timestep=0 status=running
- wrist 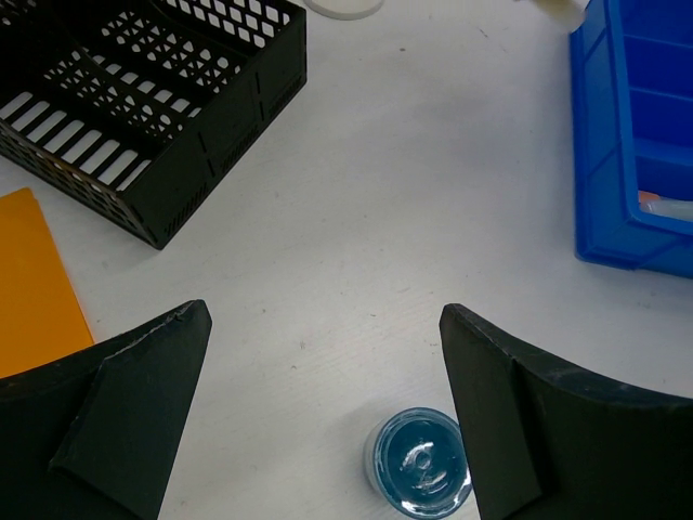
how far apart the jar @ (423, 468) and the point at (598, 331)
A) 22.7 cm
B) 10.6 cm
A) 22.7 cm
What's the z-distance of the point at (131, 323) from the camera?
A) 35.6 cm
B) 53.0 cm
A) 35.6 cm
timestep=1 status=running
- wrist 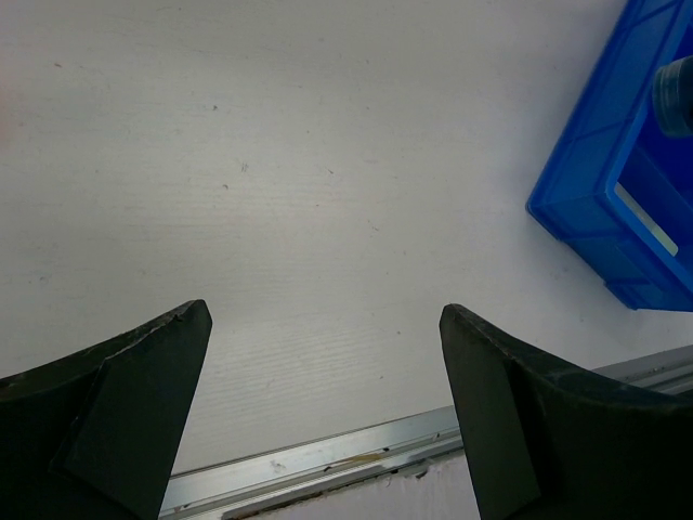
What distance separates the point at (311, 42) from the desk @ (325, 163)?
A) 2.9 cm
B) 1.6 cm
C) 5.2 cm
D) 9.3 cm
D) 9.3 cm
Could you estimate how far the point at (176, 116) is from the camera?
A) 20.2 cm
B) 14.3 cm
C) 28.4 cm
C) 28.4 cm
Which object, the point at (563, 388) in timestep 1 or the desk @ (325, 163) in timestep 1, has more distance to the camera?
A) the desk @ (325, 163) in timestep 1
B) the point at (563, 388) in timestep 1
A) the desk @ (325, 163) in timestep 1
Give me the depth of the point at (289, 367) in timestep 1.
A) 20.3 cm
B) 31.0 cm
B) 31.0 cm
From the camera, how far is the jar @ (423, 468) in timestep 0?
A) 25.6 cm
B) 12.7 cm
A) 25.6 cm
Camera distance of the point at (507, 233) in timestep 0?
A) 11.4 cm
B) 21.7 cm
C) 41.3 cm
C) 41.3 cm
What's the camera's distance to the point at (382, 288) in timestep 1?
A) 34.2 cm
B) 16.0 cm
A) 34.2 cm
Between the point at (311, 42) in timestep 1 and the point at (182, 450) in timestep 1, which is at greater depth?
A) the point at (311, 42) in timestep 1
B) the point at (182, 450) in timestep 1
A) the point at (311, 42) in timestep 1
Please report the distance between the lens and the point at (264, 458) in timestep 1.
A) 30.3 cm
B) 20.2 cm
A) 30.3 cm
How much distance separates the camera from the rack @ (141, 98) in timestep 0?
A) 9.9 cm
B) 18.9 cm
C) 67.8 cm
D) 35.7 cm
D) 35.7 cm
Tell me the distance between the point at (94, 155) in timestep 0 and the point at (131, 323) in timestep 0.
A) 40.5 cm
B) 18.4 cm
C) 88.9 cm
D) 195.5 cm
B) 18.4 cm
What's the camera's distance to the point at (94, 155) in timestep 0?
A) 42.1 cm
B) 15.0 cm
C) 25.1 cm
A) 42.1 cm
